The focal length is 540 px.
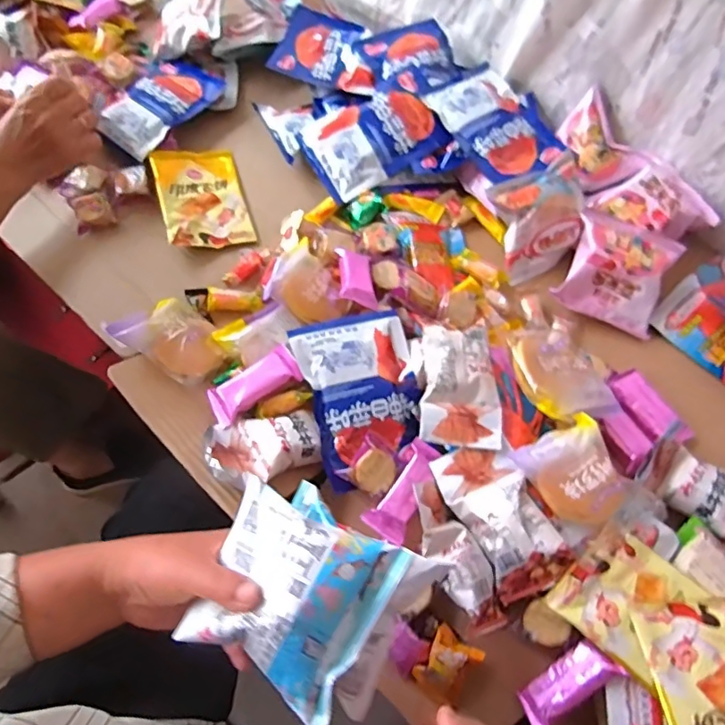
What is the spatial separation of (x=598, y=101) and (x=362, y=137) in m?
0.273

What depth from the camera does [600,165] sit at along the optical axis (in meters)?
0.670

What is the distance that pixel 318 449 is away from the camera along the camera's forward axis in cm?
51.7

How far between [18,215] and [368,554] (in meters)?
0.620

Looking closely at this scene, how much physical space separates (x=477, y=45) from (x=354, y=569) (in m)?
0.712

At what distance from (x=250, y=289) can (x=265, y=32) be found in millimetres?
378

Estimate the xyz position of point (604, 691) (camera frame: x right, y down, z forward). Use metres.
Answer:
(0.197, 0.270, 0.422)

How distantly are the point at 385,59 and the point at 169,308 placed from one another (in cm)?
42.3

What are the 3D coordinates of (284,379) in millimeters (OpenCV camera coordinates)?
(-79, 21, 539)

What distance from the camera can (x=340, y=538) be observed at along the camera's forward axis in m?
0.334

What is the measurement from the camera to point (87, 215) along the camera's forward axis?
0.665 m

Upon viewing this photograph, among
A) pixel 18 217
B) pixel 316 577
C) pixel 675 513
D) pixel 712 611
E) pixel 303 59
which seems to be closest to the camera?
pixel 316 577

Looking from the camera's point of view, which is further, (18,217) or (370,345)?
(18,217)

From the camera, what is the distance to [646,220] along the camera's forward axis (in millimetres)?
652

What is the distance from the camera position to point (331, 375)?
53.9cm

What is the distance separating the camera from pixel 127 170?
0.700 metres

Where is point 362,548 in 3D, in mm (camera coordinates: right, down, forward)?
(0, 118, 330)

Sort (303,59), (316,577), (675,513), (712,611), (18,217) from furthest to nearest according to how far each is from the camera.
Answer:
1. (303,59)
2. (18,217)
3. (675,513)
4. (712,611)
5. (316,577)

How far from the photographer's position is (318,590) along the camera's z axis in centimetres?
31.4

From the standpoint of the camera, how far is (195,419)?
535mm

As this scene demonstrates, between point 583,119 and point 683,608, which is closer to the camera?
point 683,608

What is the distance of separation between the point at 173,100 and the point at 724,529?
2.625 ft

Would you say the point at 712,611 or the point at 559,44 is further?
the point at 559,44
